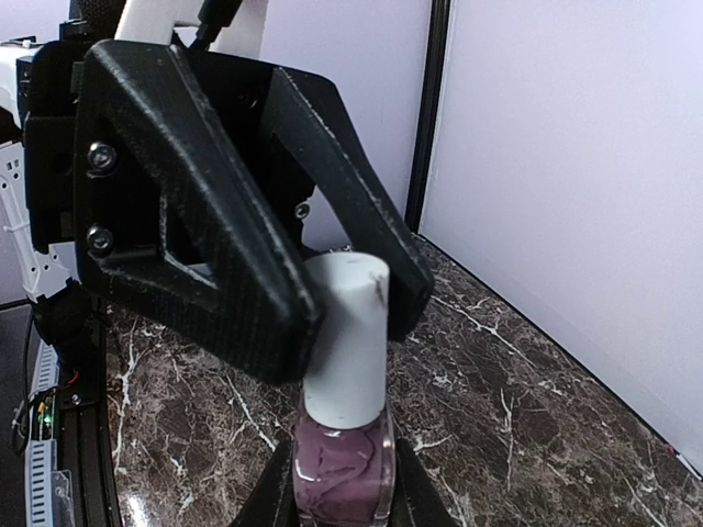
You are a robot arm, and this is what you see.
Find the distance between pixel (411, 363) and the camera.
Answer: It's about 21.5 inches away.
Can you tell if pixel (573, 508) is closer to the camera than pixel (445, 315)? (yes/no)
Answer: yes
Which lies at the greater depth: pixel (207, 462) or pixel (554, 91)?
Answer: Pixel (554, 91), it's more distant.
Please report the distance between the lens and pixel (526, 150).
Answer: I'd estimate 24.2 inches.
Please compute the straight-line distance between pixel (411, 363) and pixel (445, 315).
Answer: The distance is about 5.5 inches.
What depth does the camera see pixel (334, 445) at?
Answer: Roughly 2.7 inches.
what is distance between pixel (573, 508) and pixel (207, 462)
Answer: Looks like 17.8 inches.
